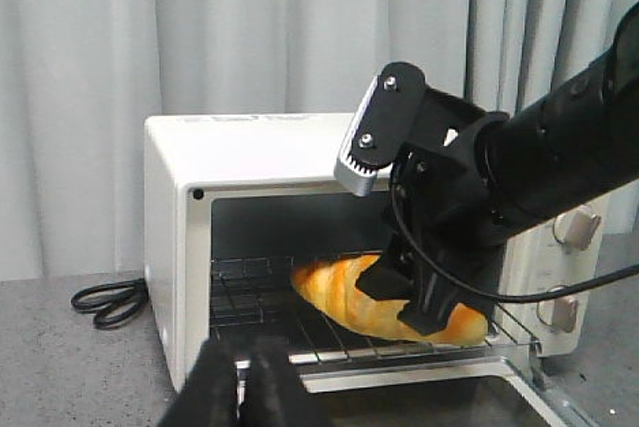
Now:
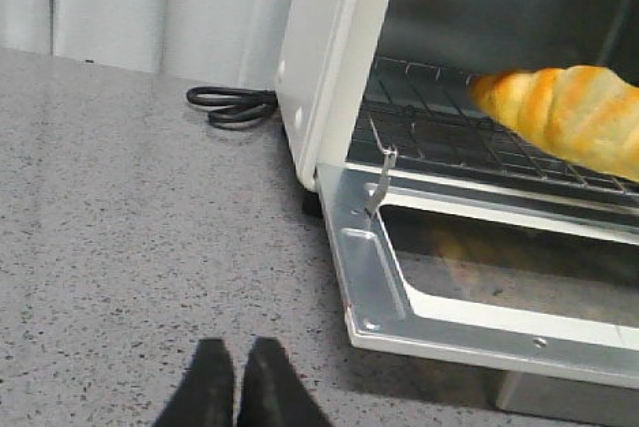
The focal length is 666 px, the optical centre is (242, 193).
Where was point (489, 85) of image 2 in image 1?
[303, 278]
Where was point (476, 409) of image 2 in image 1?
out of view
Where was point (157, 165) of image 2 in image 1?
[56, 393]
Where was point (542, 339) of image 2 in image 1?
out of view
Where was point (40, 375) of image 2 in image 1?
out of view
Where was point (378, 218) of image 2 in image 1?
hidden
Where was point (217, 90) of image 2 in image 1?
[97, 289]
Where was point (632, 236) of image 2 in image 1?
[428, 373]
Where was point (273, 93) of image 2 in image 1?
[144, 281]
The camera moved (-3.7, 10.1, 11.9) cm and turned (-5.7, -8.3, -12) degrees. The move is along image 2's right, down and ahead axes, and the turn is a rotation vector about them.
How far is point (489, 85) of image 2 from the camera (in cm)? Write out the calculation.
Same point in image 1: (303, 278)
Lens distortion: small
Corrected for the turn = (303, 278) rotated by (5.7, 8.3, 12) degrees = (388, 234)
Disparity in y = 234 − 85 = 149 px
Pixels from centre = 234 − 193 = 41 px
Depth = (focal length × move down − pixels from centre × move ahead) ÷ disparity = (666 × 10.1 − 41 × 11.9) ÷ 149 = (6726.6 − 487.9) ÷ 149 = 6238.7 ÷ 149 = 41.9 cm
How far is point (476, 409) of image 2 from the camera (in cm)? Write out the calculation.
Same point in image 1: out of view, so can't triangulate
Depth by eye ≈ 29.5 cm
